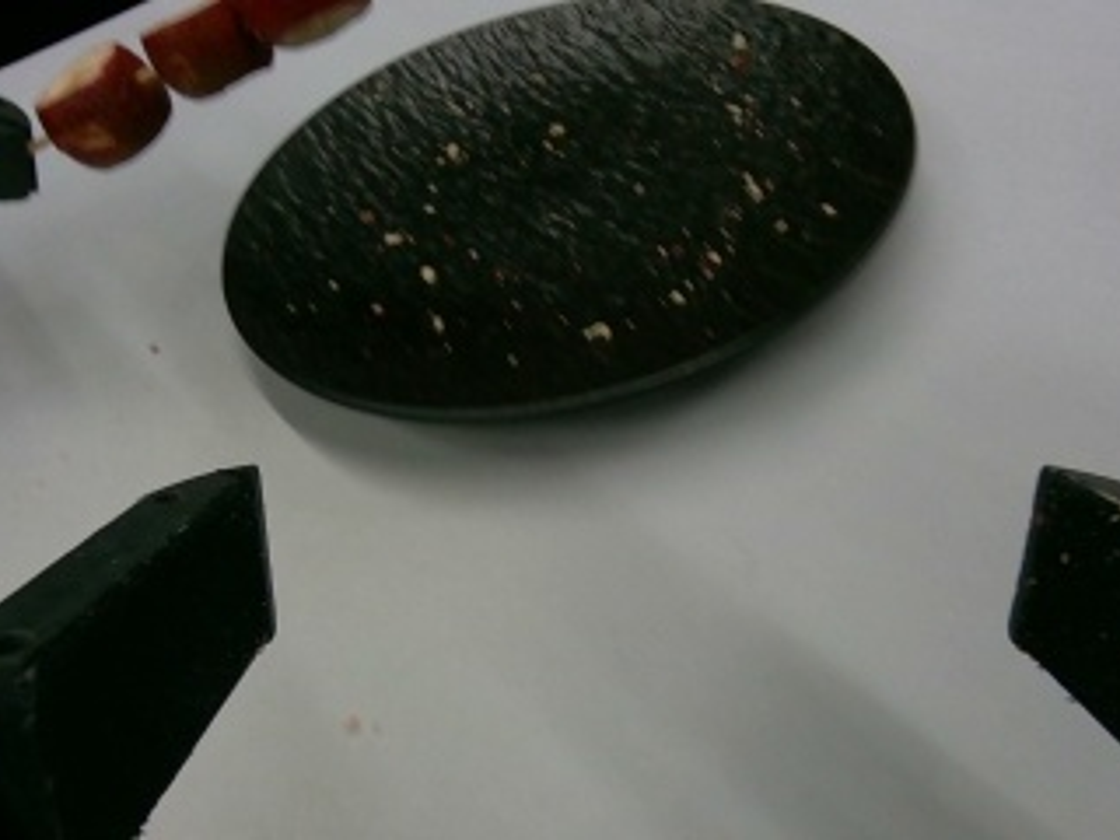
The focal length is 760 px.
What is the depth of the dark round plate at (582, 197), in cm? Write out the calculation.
Actual size ≈ 20.1 cm
Edge pixels: (224, 292), (910, 120)
Size in pixels = √((910 - 224)² + (292 - 120)²) = 707 px
Distance = focal length · actual size / size in pixels = 760 · 20.1 / 707 = 21.6 cm
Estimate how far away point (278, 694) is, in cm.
16.4
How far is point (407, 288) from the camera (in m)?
0.226
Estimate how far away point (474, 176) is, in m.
0.259
